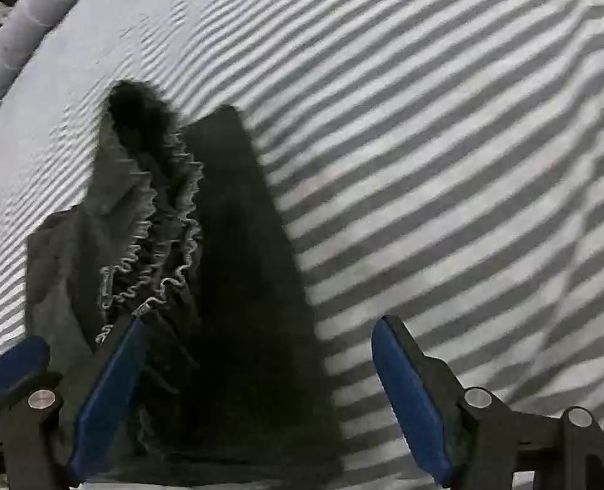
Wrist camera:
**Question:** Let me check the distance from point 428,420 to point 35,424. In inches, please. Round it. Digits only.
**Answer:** 3

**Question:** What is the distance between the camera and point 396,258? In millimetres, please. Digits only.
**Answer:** 168

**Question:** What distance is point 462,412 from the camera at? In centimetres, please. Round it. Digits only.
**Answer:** 7

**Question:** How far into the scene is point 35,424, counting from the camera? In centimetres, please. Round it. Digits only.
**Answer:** 6

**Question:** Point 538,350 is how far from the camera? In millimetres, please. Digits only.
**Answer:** 127

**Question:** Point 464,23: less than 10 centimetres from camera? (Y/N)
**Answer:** N.

